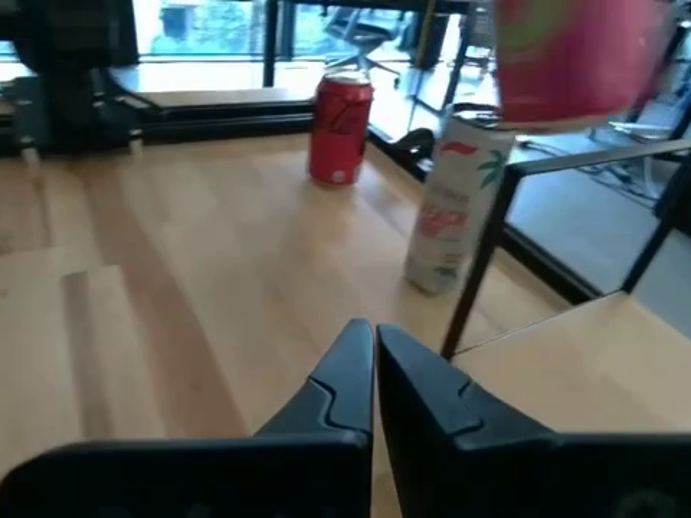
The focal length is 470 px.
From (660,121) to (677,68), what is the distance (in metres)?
0.544

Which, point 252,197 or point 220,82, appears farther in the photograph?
point 220,82

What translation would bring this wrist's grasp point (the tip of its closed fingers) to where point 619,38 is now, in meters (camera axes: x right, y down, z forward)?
(0.099, -0.106, 0.075)

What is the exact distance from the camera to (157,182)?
1.644 feet

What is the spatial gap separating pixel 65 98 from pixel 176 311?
1.033 feet

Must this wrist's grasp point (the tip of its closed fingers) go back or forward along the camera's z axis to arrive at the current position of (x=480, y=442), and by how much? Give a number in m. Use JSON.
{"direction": "back", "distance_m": 0.053}

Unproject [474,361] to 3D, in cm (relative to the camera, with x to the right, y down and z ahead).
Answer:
(8.2, 6.6, 29.9)

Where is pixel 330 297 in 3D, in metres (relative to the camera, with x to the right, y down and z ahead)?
(-0.013, 0.032, 0.398)

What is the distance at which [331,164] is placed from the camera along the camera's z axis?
0.528 m

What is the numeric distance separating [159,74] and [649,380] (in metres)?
3.452

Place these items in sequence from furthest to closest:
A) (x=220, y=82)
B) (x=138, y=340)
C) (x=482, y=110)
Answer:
(x=220, y=82)
(x=482, y=110)
(x=138, y=340)

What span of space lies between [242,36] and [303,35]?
18.12 inches

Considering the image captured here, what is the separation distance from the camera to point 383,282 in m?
0.425

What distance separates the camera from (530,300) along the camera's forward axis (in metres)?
0.437

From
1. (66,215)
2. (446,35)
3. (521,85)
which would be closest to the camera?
(521,85)

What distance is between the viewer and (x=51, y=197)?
17.68 inches

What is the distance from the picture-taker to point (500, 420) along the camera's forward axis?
0.062m

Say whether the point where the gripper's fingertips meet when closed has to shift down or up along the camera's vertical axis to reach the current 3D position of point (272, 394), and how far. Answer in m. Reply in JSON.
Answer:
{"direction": "down", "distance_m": 0.072}

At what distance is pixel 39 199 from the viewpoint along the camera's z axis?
444 mm

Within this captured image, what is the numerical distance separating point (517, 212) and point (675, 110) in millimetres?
2125

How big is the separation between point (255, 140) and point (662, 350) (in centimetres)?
50.2

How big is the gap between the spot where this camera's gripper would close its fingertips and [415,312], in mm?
296

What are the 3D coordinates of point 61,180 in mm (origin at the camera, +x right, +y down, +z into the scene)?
(-292, -81, 474)

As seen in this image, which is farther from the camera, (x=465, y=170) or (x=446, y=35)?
(x=446, y=35)

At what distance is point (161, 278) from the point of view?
383mm

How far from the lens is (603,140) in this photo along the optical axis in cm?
340.8

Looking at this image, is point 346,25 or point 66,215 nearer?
point 66,215
